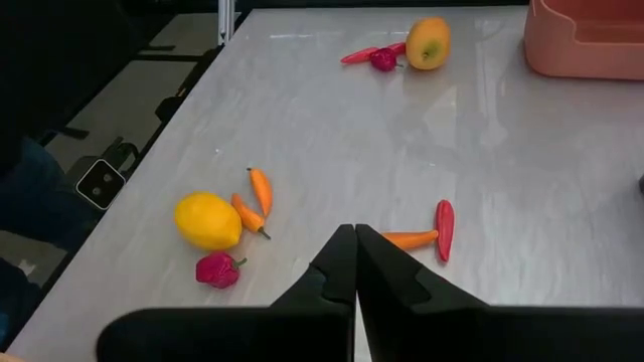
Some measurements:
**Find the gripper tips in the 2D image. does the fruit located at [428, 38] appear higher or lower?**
Higher.

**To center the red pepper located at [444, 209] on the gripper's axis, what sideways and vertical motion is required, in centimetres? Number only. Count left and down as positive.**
-9.8, 7.0

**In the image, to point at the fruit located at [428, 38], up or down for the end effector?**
up

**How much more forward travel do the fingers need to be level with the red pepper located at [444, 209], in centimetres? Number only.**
17.0

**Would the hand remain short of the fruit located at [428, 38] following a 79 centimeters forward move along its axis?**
No.

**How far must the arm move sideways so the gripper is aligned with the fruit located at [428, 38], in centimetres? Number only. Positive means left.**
-11.7

